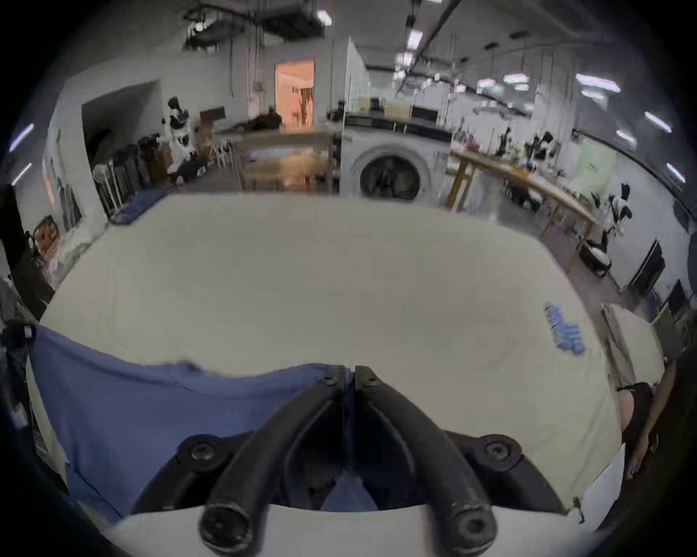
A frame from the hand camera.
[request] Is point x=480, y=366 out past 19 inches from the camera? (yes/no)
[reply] No
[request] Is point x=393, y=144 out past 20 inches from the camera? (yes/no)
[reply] Yes
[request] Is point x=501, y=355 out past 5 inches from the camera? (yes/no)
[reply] Yes
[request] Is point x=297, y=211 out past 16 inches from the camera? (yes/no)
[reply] Yes
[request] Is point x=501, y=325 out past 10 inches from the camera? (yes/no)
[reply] Yes
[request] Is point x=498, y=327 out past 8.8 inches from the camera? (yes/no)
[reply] Yes
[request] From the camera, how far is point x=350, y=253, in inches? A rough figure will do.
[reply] 17
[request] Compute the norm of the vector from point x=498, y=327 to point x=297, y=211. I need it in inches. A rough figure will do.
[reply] 23
